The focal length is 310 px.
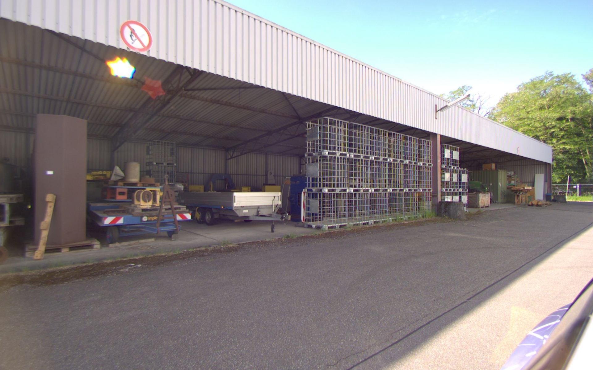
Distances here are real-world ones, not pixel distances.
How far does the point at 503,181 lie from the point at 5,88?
1301 inches

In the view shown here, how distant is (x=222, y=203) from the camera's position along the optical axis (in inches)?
378

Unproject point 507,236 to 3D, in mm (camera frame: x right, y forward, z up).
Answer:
(6103, 8713, -1522)

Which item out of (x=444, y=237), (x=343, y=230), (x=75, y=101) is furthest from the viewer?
(x=75, y=101)

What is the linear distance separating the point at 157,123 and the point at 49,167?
36.5 ft

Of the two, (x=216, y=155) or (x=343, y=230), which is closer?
(x=343, y=230)

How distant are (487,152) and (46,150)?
128ft

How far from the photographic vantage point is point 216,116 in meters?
15.9

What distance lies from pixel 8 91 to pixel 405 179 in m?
16.3

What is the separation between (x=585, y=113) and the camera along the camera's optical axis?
45655 millimetres

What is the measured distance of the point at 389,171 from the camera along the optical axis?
11.8 m

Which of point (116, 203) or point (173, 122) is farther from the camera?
point (173, 122)

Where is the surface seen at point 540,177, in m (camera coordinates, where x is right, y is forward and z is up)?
(26.38, 32.67, 0.44)

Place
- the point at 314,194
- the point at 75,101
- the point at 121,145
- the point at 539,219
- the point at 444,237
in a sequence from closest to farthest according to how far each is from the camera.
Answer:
the point at 444,237
the point at 314,194
the point at 75,101
the point at 539,219
the point at 121,145

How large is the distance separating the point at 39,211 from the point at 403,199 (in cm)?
1169

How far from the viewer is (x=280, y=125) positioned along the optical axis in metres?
18.5

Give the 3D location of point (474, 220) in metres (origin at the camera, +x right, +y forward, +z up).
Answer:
(7.48, 12.59, -1.56)

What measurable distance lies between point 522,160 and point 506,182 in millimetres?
9786

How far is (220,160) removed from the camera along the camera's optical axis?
75.1 ft

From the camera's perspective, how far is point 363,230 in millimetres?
9670

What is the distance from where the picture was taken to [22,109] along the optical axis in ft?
43.7

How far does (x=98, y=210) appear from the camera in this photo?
785 cm
